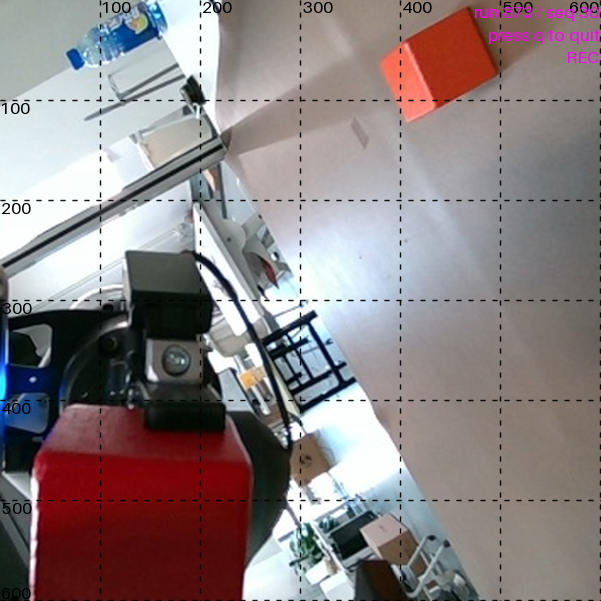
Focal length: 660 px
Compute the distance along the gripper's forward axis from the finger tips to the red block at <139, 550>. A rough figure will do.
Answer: approx. 28 mm
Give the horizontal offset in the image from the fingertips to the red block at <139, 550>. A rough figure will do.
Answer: 10 mm left
